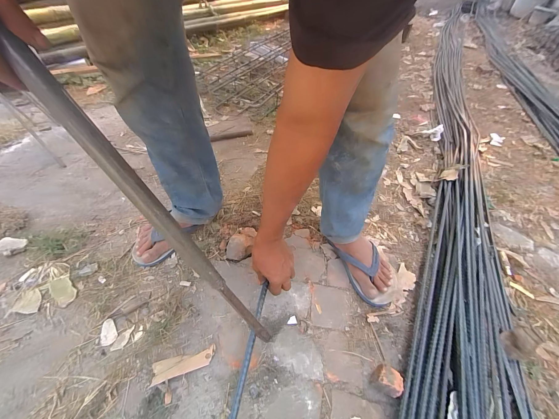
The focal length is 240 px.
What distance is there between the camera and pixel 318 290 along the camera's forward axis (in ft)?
1.87

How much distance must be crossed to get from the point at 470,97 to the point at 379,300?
1665 mm

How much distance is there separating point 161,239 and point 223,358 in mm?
315

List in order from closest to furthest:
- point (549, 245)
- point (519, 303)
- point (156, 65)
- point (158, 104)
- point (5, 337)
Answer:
point (156, 65) → point (158, 104) → point (5, 337) → point (519, 303) → point (549, 245)

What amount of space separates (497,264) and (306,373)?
0.63m

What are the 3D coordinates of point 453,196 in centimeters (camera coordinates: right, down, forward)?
(59.3, -4.5, 80.7)

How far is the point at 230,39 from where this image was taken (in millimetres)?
1953

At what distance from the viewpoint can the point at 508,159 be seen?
104.5cm

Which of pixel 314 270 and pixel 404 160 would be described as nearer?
pixel 314 270

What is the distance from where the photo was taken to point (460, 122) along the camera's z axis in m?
1.18

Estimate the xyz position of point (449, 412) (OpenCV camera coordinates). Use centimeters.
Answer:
(30.3, 36.2, 42.2)

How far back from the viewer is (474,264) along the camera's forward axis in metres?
0.63

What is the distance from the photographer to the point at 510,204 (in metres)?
0.86

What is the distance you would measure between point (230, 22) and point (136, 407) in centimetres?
252.6

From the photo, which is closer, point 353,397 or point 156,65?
point 156,65

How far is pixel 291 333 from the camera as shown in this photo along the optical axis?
0.50m

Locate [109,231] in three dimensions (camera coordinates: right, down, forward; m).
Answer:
(-0.459, 0.060, 0.639)

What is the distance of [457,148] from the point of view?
40.39 inches

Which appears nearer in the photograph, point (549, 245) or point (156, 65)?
point (156, 65)

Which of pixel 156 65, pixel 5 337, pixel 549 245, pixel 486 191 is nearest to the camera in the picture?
pixel 156 65

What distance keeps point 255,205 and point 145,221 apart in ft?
1.04

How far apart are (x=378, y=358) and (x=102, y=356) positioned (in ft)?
1.80

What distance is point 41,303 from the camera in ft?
1.66
